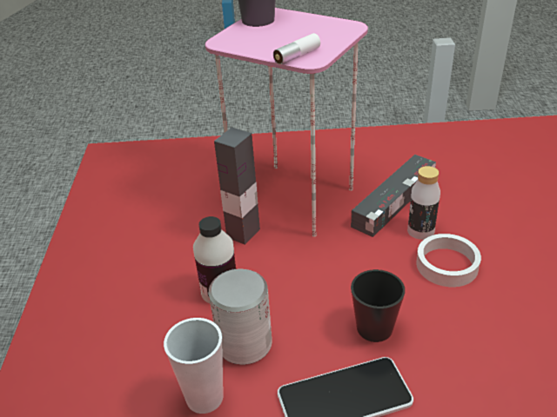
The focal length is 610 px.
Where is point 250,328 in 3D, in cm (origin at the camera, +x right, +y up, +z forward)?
(-3.5, -14.9, 75.0)

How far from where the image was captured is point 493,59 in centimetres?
258.1

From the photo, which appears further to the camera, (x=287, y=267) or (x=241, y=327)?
(x=287, y=267)

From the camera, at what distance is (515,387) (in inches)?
29.49

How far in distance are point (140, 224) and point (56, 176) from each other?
1.599 m

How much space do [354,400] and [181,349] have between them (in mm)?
219

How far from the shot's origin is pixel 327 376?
0.765 metres

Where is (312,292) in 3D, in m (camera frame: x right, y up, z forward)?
(0.051, -0.124, 0.892)

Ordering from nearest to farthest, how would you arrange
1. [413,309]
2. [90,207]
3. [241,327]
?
[241,327]
[413,309]
[90,207]

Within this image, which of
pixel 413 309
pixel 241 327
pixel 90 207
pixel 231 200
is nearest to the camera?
pixel 241 327

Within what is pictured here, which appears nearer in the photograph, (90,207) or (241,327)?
(241,327)

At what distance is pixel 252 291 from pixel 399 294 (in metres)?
0.197

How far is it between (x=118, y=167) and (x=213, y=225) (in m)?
0.436

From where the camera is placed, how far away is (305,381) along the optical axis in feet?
2.495

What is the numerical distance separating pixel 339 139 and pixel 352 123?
22.2 cm

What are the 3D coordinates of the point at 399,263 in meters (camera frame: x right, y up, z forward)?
(0.187, -0.085, 0.931)

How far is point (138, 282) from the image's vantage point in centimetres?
92.5

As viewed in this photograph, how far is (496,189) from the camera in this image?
41.95 inches

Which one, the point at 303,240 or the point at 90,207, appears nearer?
the point at 303,240

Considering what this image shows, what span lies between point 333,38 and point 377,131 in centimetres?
40.1

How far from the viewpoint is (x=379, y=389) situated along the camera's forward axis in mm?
747

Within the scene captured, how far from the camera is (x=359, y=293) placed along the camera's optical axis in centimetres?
81.8

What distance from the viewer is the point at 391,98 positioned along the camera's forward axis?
2864 millimetres
